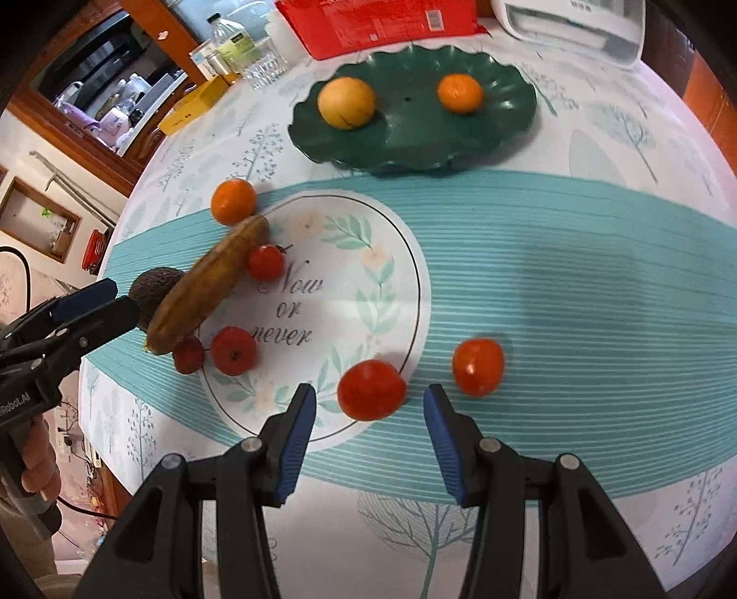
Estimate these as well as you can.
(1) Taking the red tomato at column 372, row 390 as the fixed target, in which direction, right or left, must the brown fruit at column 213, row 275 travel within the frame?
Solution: Right.
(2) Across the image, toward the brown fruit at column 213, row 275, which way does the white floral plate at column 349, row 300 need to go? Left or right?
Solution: Left.
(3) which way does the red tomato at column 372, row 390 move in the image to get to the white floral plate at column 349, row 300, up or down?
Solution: Up.
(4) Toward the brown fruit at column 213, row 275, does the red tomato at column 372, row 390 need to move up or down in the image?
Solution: Up.
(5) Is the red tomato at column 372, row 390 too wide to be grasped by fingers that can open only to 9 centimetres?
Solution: No.
